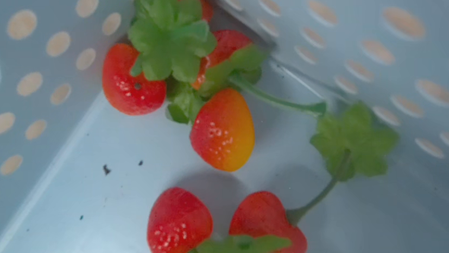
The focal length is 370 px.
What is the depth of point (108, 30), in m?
0.127
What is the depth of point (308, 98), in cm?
13.2
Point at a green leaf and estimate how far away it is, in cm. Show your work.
Pixel: (170, 35)
Endpoints: (128, 32), (212, 36)
Span in pixels = sqrt((212 - 128)^2 + (36 - 32)^2) = 84 px
Real span ≈ 2.6 cm
Depth = focal length * real span / span in pixels = 370 * 2.6 / 84 = 11.5 cm
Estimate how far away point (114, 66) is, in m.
0.127
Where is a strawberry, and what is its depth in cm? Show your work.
Pixel: (134, 94)
Endpoints: (105, 56), (153, 110)
Span in pixels = sqrt((153 - 105)^2 + (110 - 56)^2) = 72 px
Real span ≈ 2.4 cm
Depth = focal length * real span / span in pixels = 370 * 2.4 / 72 = 12.3 cm
